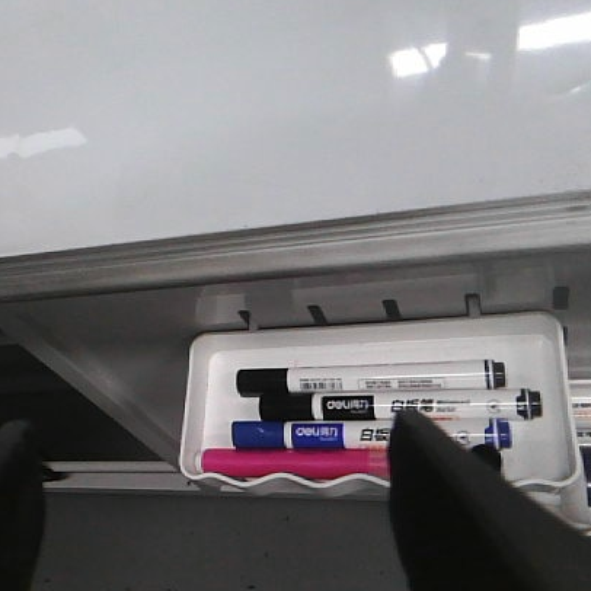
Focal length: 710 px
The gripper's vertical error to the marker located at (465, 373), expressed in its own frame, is 4 in down.
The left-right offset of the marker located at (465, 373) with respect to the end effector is 5 in to the right.
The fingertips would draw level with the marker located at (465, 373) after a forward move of 9 in.
